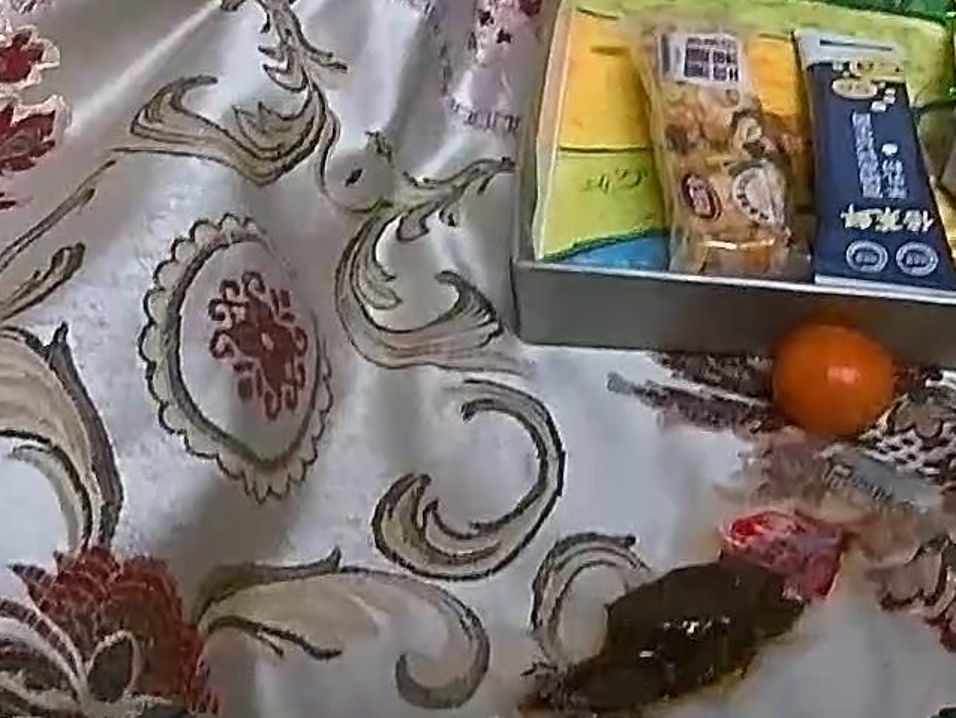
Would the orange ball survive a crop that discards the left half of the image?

yes

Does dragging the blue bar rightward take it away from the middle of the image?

yes

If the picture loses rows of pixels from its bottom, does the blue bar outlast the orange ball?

yes

